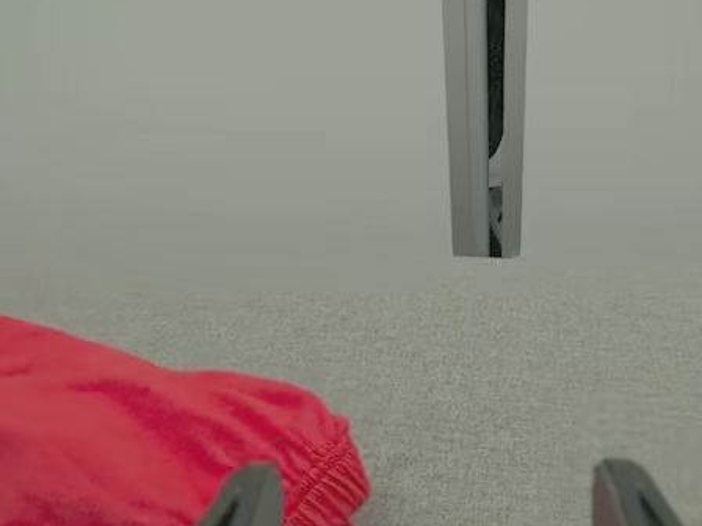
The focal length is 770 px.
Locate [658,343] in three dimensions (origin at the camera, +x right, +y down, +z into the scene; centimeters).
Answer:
(13.0, 3.3, 31.9)

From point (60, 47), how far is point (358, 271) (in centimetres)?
45.7

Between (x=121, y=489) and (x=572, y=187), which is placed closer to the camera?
(x=121, y=489)

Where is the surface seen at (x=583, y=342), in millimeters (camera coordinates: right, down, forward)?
(99, 33, 326)

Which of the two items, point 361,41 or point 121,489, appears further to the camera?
point 361,41

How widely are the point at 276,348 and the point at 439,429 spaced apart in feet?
0.313

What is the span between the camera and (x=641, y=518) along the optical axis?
3.35 inches

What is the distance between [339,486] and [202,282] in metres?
0.241

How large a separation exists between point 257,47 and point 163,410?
55.1 centimetres

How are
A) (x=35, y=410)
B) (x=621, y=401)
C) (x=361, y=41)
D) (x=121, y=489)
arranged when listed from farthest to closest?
(x=361, y=41) → (x=621, y=401) → (x=35, y=410) → (x=121, y=489)

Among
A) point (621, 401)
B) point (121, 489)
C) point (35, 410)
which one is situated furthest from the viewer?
point (621, 401)

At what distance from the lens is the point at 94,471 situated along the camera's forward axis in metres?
0.181

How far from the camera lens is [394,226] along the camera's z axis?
74.6 centimetres

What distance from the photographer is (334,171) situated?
73.7cm

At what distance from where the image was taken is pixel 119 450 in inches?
7.48

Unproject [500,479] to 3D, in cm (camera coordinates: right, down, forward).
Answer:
(4.8, 7.0, 24.2)

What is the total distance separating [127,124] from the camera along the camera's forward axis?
764 mm

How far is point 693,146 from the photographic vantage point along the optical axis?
659 millimetres

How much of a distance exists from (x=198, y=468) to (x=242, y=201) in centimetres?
58.8

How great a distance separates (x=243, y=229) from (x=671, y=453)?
58.0cm

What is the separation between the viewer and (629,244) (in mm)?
706

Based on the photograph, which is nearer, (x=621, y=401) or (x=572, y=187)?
(x=621, y=401)

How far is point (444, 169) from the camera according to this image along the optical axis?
28.26 inches
